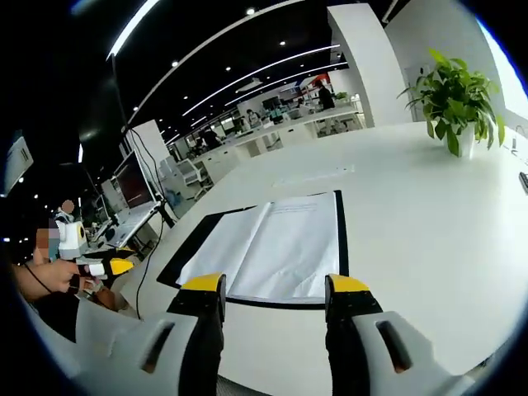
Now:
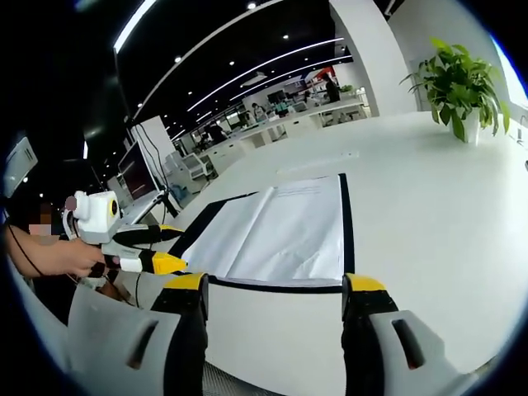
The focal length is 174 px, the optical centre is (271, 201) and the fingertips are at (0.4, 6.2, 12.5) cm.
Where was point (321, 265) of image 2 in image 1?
[318, 285]
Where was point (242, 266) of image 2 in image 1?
[242, 283]
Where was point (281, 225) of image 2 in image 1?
[279, 244]
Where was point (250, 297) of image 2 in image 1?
[252, 312]
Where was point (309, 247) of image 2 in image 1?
[307, 267]
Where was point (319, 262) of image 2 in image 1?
[317, 282]
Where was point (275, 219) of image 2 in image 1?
[273, 237]
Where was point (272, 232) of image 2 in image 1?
[271, 250]
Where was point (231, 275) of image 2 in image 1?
[233, 292]
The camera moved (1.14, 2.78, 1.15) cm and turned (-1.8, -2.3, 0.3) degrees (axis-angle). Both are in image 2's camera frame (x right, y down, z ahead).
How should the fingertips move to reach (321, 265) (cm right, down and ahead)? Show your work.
Match in image 1: (318, 285)
Lens distortion: too large to triangulate
Depth by eye: about 21.2 cm
Right of the camera: about 6.6 cm
Down from the camera: about 8.5 cm
Offset = (right, down, depth) - fingertips = (6.6, 8.5, 21.2) - (0.4, 6.2, 12.5) = (6.2, 2.3, 8.7) cm
Between the fingers? no
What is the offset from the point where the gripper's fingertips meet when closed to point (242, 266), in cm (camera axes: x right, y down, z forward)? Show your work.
Match in image 1: (242, 283)
Lens distortion: too large to triangulate
Depth by eye: about 27.8 cm
Right of the camera: about -4.9 cm
Down from the camera: about 10.9 cm
Offset = (right, down, depth) - fingertips = (-4.9, 10.9, 27.8) - (0.4, 6.2, 12.5) = (-5.3, 4.7, 15.3) cm
Between the fingers? no
